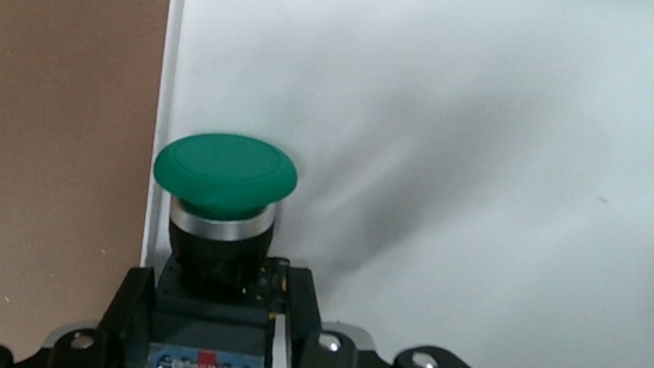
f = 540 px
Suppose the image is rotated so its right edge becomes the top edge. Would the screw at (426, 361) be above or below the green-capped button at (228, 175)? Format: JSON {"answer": "above"}
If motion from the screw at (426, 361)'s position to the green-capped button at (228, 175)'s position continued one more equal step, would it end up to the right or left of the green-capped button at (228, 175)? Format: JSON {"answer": "left"}
